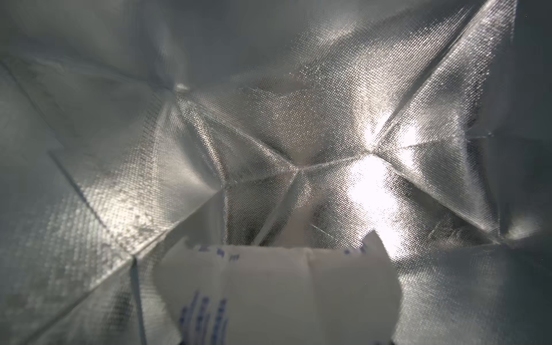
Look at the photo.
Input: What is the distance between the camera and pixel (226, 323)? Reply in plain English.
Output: The depth is 70 millimetres.
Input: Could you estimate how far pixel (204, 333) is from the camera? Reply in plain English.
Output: It's about 67 millimetres away.
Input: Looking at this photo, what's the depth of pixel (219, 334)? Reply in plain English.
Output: Depth: 66 millimetres.
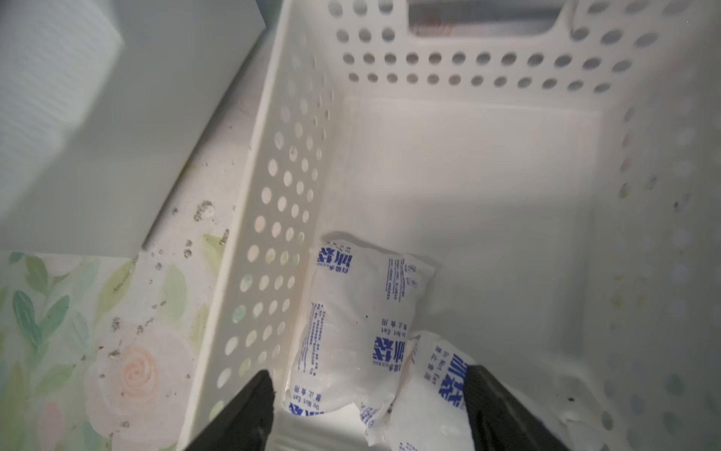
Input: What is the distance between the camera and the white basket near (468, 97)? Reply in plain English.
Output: The depth is 194 millimetres.
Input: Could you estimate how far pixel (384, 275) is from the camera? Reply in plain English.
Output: It's about 171 millimetres away.
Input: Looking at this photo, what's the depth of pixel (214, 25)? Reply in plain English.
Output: Depth: 200 millimetres.
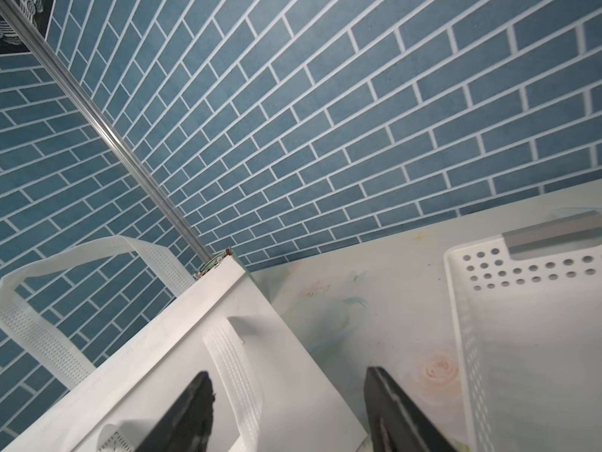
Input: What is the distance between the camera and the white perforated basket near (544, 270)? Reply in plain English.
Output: The depth is 320 millimetres.
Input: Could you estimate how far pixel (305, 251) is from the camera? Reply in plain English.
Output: It's about 773 millimetres away.
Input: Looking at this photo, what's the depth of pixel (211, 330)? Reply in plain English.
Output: Depth: 222 millimetres.
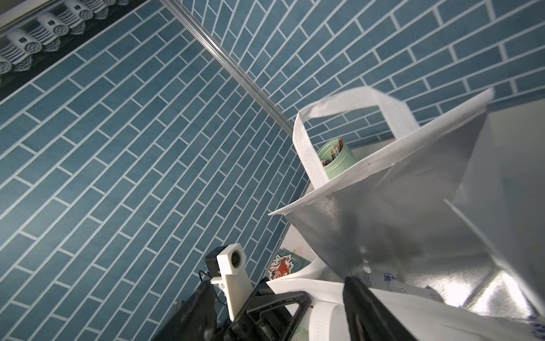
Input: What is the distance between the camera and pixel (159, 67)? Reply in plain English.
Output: The depth is 648 millimetres.
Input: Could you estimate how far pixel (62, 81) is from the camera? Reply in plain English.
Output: It's about 521 millimetres away.
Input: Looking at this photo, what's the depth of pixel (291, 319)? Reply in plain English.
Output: Depth: 237 millimetres.
